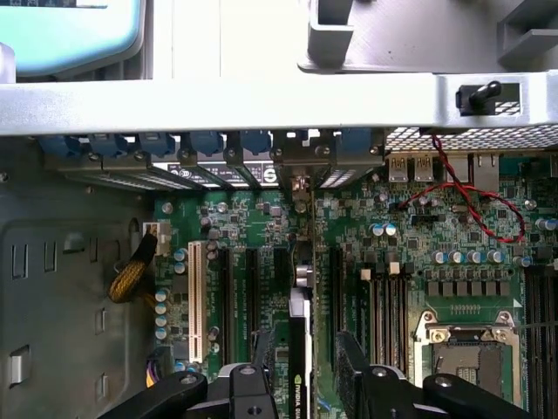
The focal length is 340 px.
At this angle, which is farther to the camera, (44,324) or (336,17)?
(336,17)

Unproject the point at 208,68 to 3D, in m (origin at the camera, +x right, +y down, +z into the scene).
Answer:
(-0.058, -0.120, 0.283)

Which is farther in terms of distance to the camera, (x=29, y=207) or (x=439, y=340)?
(x=439, y=340)

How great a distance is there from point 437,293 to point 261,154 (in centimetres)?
17.7

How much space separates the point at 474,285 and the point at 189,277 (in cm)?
20.6

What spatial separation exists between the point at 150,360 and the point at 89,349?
5.7cm

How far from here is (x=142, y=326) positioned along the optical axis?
0.25 meters

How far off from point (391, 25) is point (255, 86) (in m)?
0.22

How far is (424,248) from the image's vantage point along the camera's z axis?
25.5cm

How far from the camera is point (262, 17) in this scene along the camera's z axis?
0.930ft

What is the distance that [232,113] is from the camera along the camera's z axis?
0.11 metres

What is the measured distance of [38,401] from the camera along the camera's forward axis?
0.15m

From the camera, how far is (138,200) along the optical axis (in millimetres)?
248

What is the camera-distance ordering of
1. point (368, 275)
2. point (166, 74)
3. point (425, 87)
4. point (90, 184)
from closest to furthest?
point (425, 87), point (90, 184), point (368, 275), point (166, 74)

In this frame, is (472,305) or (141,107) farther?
(472,305)

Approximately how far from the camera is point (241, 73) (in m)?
0.28

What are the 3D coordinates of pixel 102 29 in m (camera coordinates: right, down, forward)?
(-0.126, -0.132, 0.243)

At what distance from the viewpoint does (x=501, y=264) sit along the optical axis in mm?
252

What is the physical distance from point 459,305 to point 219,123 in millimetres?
231

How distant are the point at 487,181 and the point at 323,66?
15.0cm

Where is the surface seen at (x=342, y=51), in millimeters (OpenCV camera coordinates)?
(50, -125, 264)

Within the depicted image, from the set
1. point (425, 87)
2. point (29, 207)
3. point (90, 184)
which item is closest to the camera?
point (425, 87)

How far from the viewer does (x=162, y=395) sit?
0.296 ft
